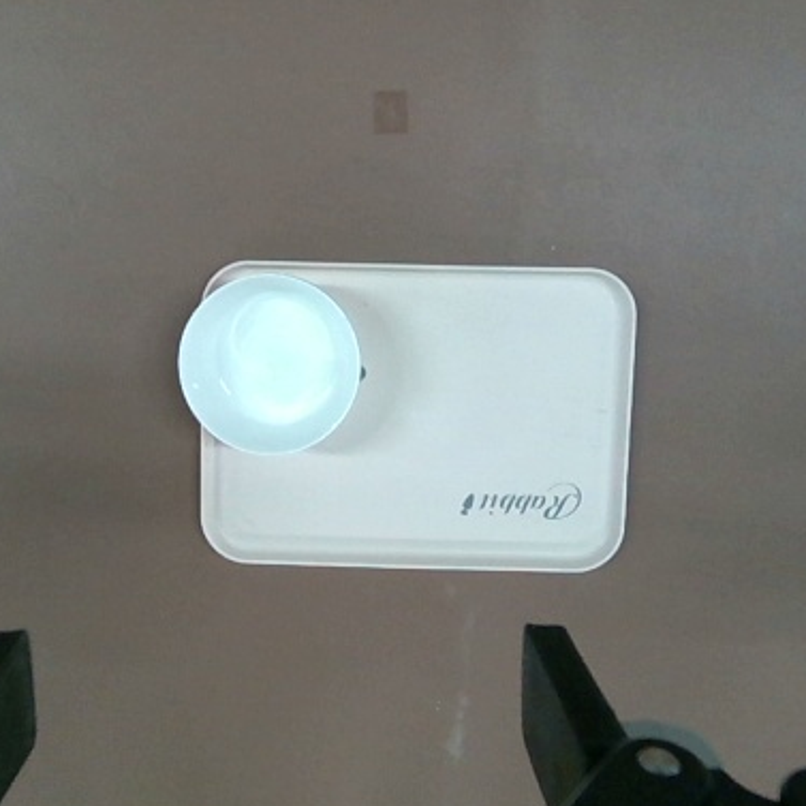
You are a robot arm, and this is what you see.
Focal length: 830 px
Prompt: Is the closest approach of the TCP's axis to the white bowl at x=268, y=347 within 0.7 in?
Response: No.

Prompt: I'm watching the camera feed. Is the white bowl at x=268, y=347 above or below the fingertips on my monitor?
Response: Above.

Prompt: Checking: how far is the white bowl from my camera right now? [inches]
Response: 22.8 in.

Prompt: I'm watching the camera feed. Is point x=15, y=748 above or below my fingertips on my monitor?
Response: Below.

